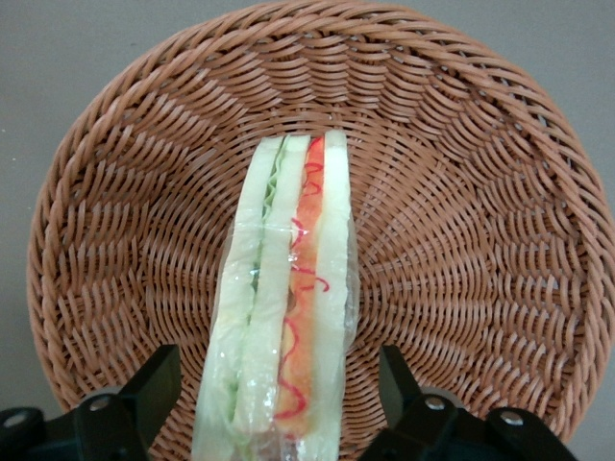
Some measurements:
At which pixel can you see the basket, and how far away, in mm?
(461, 240), 215 mm
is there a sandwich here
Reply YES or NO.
YES.
